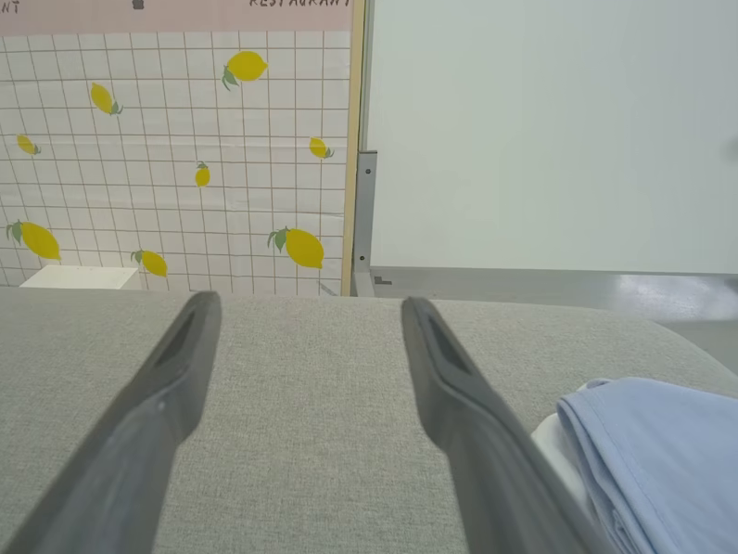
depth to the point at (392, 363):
36.9 cm
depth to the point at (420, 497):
26.1 cm
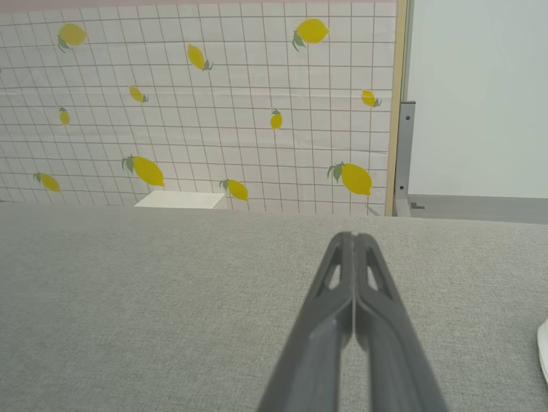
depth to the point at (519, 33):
80.0 cm
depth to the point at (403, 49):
76.6 cm
